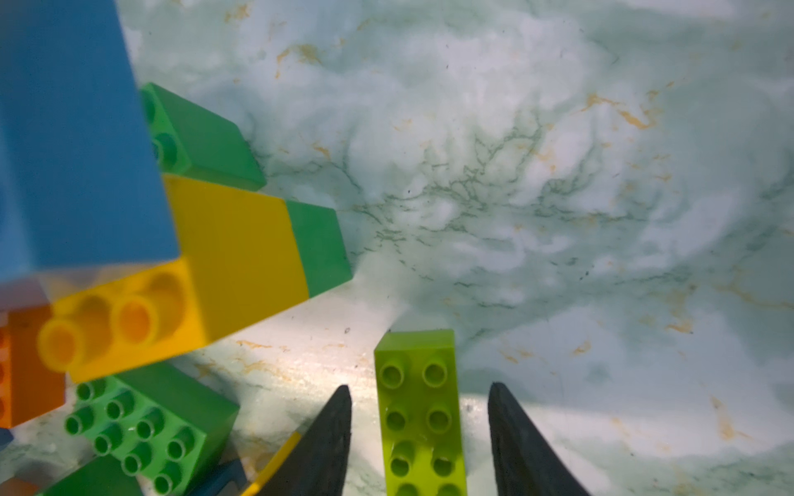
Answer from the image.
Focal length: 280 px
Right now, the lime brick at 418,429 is 0.008 metres from the gripper tips.
